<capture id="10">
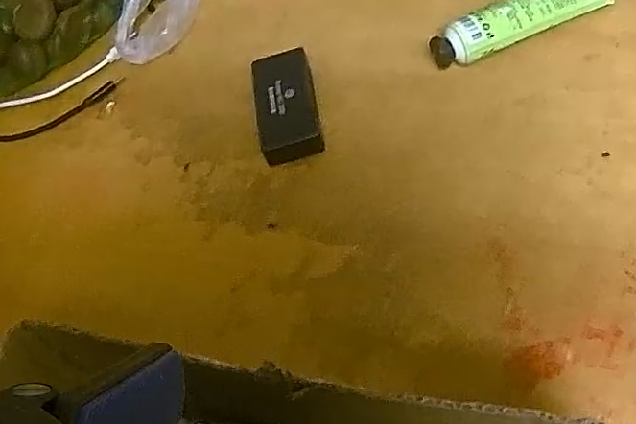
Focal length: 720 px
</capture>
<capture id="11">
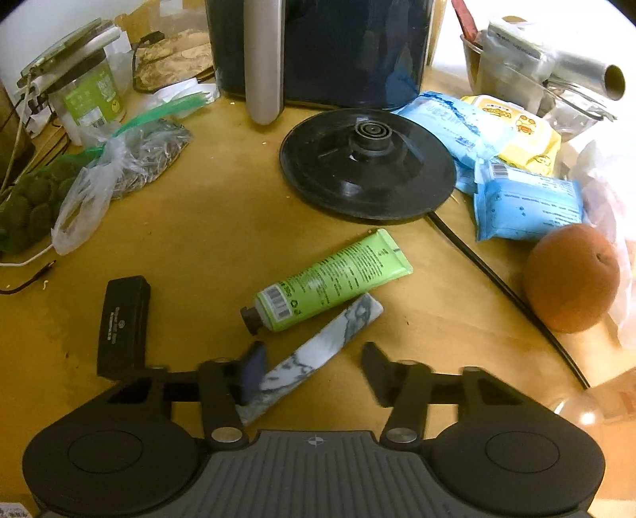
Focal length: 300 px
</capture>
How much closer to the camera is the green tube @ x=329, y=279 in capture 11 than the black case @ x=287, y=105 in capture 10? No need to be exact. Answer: 21 centimeters
